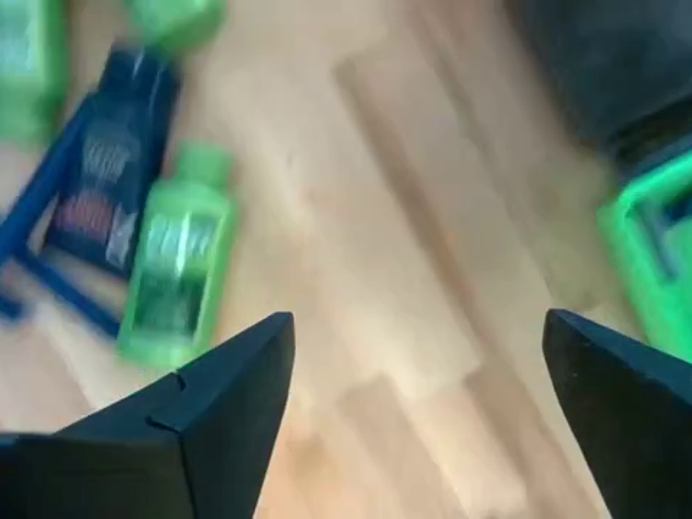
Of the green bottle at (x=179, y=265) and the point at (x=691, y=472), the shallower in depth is the point at (x=691, y=472).
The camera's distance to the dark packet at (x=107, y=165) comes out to 21.2 centimeters.
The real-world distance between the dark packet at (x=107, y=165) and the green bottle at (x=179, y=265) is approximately 5.5 centimeters.
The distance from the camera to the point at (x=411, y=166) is 21.6 centimeters.
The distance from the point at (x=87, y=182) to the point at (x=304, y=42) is 11.4 centimeters.
